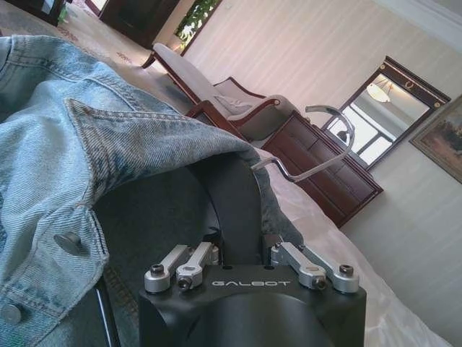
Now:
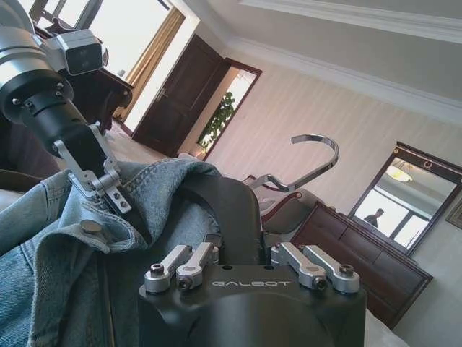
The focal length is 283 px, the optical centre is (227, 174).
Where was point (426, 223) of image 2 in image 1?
[390, 143]
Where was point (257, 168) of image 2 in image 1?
[237, 70]
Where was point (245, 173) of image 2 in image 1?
[224, 75]
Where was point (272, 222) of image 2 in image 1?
[246, 127]
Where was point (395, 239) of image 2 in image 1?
[360, 156]
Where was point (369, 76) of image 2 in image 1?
out of view
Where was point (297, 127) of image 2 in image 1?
[287, 28]
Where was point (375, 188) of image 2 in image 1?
[351, 105]
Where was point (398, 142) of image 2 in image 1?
[387, 57]
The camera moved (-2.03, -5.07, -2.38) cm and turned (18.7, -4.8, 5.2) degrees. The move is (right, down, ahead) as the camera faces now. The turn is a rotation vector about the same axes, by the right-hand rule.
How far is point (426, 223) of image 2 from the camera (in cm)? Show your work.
In image 1: (390, 143)
Lens distortion: small
Corrected for the turn = (390, 143) rotated by (-18.7, 4.8, -5.2) degrees = (426, 220)
Shift in y = 220 − 223 = -3 px, too small to triangulate
Depth by eye ≈ 278.3 cm
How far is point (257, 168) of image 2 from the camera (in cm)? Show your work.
In image 1: (237, 70)
Lens distortion: small
Corrected for the turn = (237, 70) rotated by (-18.7, 4.8, -5.2) degrees = (255, 165)
Shift in y = 165 − 168 = -3 px, too small to triangulate
Depth by eye ≈ 411.9 cm
